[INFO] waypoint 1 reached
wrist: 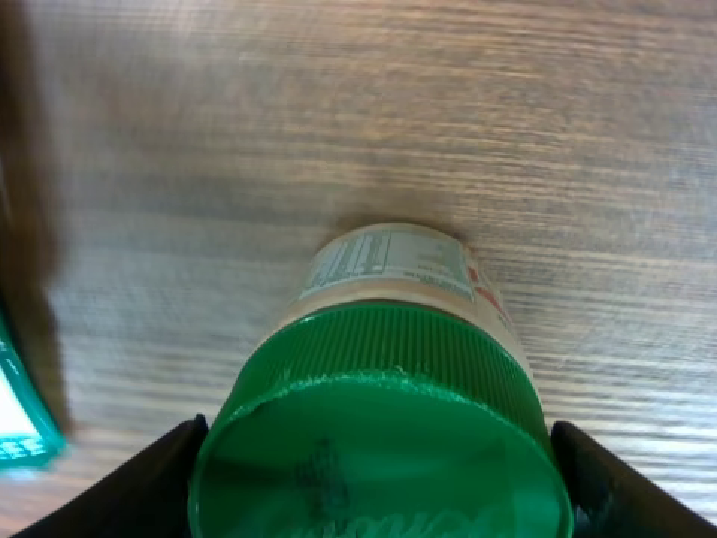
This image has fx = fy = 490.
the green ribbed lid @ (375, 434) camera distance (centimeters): 7.2
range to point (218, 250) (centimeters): 15.8
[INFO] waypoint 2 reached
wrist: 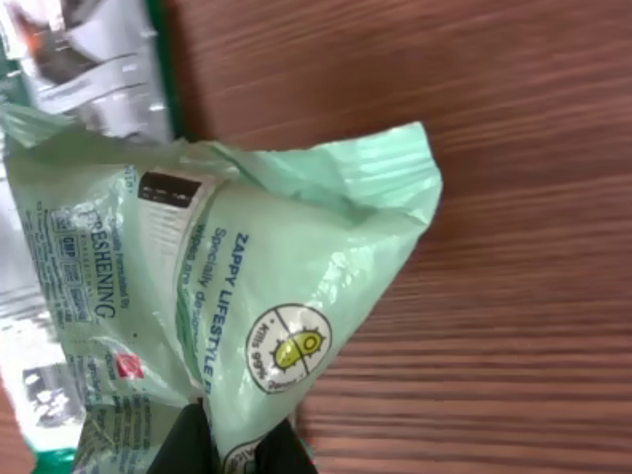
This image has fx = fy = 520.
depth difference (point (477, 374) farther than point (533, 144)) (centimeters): 2.6
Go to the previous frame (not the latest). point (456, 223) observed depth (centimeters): 14.6
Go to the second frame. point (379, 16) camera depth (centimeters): 15.1
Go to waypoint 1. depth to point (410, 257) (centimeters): 11.1
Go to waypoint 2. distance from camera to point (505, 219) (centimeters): 16.1
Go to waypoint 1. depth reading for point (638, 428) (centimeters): 16.5
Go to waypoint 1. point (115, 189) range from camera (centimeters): 15.4
